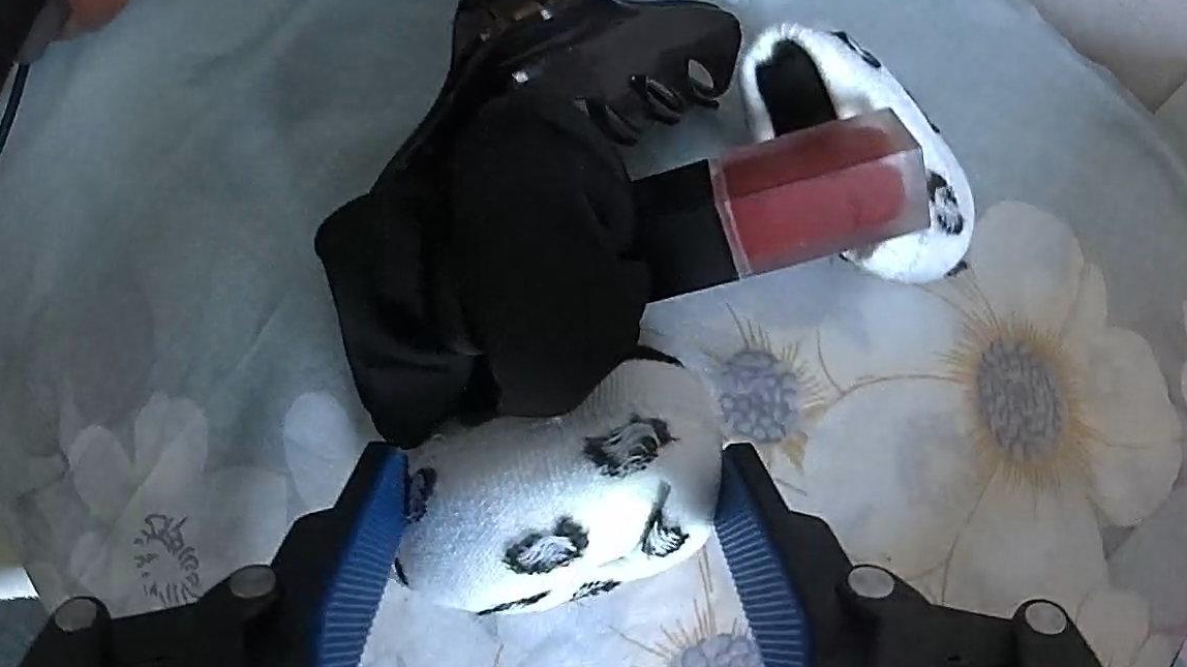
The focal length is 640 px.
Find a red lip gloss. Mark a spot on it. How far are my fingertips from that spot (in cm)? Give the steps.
Where the fingertips would meet: at (558, 463), depth: about 12.9 cm
Red lip gloss: at (824, 191), depth: about 11.4 cm
Ahead = object depth - fingertip depth = 11.4 - 12.9 = -1.5 cm
Right of the fingertips: about 5.1 cm
Down from the fingertips: about -5.5 cm
Distance = sqrt(ahead^2 + right^2 + down^2) = sqrt((-1.5)^2 + 5.1^2 + (-5.5)^2) = 7.6 cm
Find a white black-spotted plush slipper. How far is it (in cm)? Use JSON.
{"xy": [801, 74], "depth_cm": 12.5}
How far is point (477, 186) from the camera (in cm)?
11.0
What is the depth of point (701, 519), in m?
0.11
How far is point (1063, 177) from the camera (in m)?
0.15
